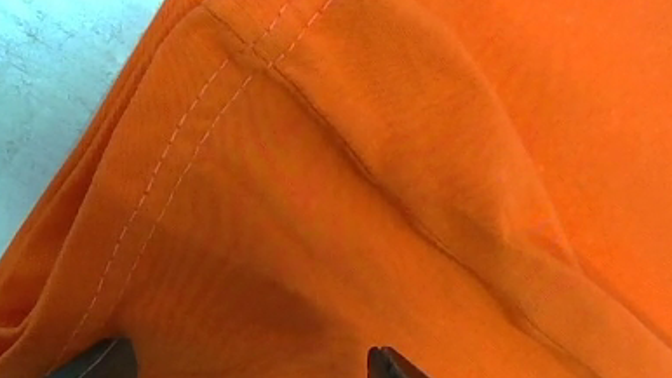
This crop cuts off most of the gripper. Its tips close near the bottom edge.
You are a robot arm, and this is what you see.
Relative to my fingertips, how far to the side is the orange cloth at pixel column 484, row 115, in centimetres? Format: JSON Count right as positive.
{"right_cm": 5.1}
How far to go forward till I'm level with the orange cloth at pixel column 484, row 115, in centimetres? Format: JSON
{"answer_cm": 4.1}
